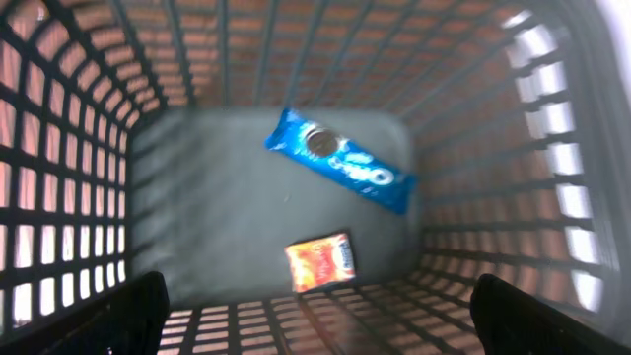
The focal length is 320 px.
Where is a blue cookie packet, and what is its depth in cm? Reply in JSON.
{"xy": [306, 141], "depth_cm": 39.5}
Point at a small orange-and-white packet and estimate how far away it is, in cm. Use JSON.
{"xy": [320, 256], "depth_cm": 36.9}
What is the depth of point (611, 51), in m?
0.237
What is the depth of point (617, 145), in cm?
23.5
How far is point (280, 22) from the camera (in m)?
0.252
